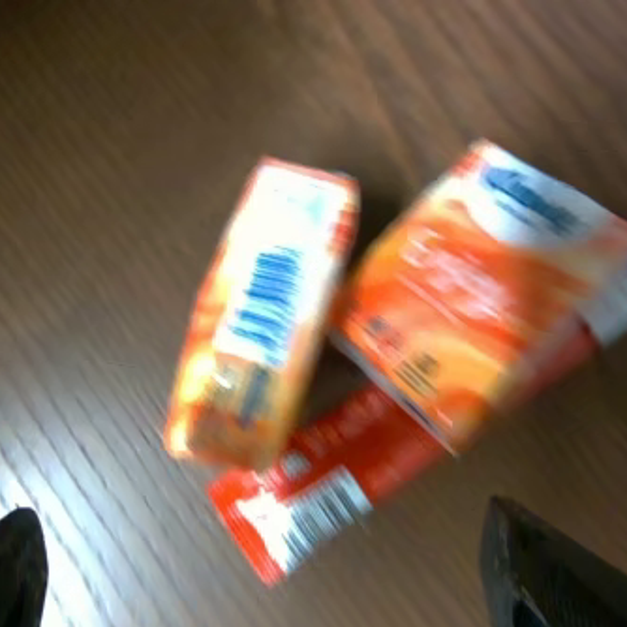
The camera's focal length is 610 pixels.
Does the orange Kleenex tissue pack seen at (485,271) measure wider than 1 inch across? Return a boolean. Answer: true
The orange Kleenex tissue pack seen at (485,271) — depth? Answer: 6.3 inches
What's your best estimate of how long the orange Kleenex tissue pack seen at (485,271) is? Answer: 2.9 inches
